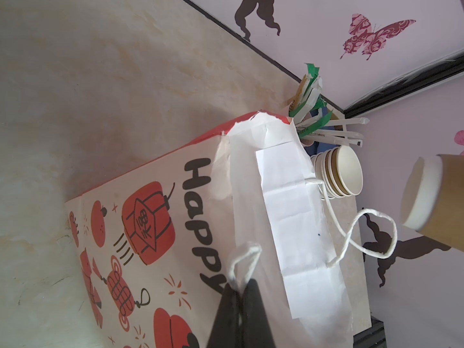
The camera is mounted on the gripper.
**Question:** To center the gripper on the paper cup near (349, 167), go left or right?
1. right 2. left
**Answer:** 1

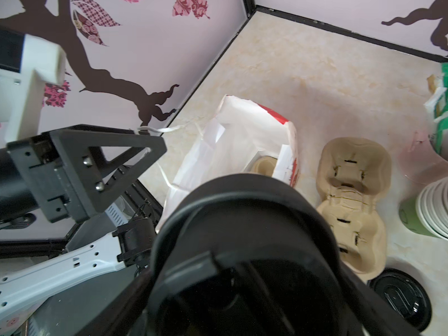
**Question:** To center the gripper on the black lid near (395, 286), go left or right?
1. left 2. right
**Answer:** 2

